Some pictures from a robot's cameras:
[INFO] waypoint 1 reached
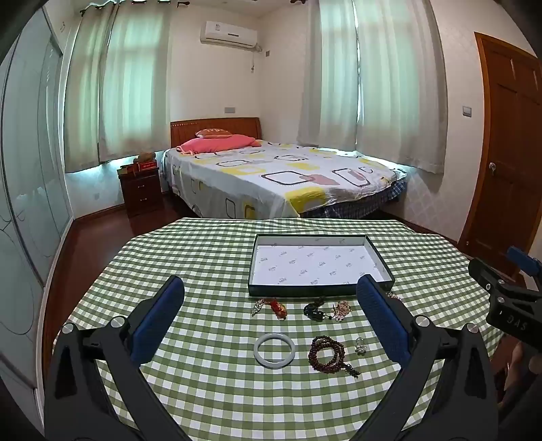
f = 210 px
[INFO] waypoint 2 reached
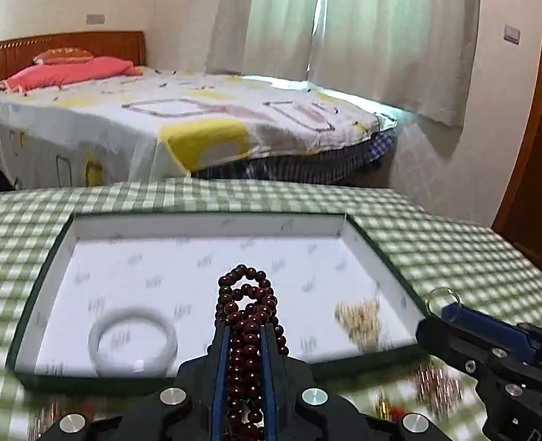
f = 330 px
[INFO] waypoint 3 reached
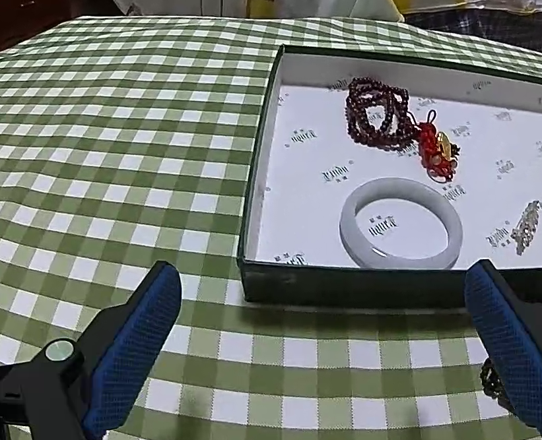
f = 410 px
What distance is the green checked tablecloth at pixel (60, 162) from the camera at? 25.8 cm
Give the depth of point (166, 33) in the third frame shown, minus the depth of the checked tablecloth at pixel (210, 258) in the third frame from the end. -15.2 cm
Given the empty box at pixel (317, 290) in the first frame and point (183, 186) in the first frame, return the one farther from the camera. point (183, 186) in the first frame
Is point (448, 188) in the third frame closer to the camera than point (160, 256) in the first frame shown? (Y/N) Y
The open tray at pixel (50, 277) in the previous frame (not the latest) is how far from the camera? 23.8 cm
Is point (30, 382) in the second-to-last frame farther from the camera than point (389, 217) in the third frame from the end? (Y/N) N
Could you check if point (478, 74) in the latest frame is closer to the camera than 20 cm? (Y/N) N
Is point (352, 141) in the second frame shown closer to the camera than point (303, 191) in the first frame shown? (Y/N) N
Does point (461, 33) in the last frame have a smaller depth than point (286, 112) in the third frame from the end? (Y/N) Y
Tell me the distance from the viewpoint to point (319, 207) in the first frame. 89.9 cm
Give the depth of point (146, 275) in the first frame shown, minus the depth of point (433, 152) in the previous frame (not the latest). -112.0 cm
